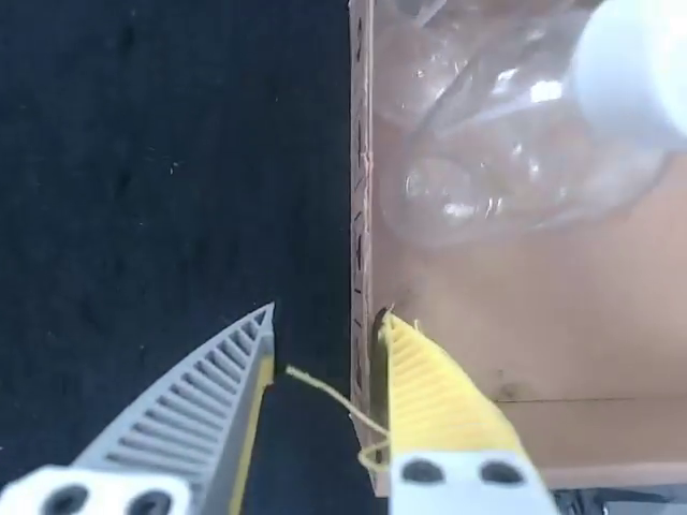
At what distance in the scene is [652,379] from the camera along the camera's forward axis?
17.1cm

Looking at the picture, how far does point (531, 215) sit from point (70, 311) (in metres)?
0.162

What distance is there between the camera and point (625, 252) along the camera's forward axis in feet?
0.567

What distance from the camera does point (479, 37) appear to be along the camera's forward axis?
16.7 centimetres

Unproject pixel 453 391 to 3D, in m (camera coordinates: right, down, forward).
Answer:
(0.025, 0.029, 0.100)

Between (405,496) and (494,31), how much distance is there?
153 mm

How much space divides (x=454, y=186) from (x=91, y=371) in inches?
5.46

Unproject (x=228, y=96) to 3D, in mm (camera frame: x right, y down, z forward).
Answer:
(-37, -55, 175)

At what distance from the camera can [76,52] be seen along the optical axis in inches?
6.81

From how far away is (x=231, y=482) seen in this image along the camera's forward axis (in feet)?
0.295

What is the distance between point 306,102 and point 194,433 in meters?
0.125

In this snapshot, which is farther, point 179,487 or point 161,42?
point 161,42

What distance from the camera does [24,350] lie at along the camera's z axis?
16.5 cm

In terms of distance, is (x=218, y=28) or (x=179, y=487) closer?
(x=179, y=487)

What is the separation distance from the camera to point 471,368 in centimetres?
16.9

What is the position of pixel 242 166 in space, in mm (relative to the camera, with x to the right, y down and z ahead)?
(-31, -30, 173)

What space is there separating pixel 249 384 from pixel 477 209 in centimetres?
10.2

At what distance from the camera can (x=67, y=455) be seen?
16.4cm

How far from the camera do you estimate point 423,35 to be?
0.541ft

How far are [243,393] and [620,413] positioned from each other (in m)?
0.130
